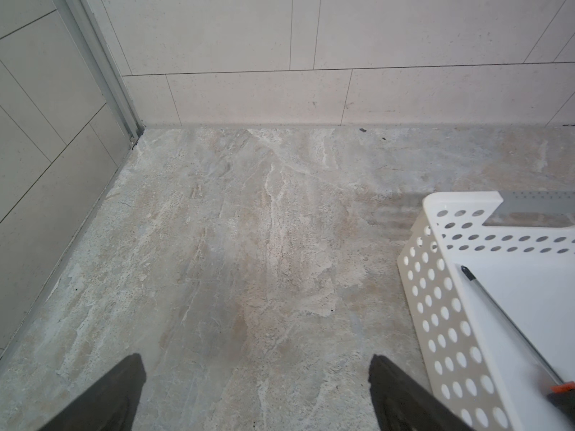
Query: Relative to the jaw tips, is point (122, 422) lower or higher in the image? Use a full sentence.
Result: Point (122, 422) is lower in the image.
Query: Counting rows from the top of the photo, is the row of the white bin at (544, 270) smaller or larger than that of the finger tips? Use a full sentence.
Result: The row number is smaller for the white bin at (544, 270).
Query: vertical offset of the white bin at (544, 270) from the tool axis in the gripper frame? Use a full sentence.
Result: The up/down move of the end effector in its own frame that lines it up with the white bin at (544, 270) is 63 millimetres down.
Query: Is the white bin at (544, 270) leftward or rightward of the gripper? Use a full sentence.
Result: Relative to the gripper, the white bin at (544, 270) is on the right.
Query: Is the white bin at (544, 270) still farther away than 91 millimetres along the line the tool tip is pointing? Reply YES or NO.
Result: YES
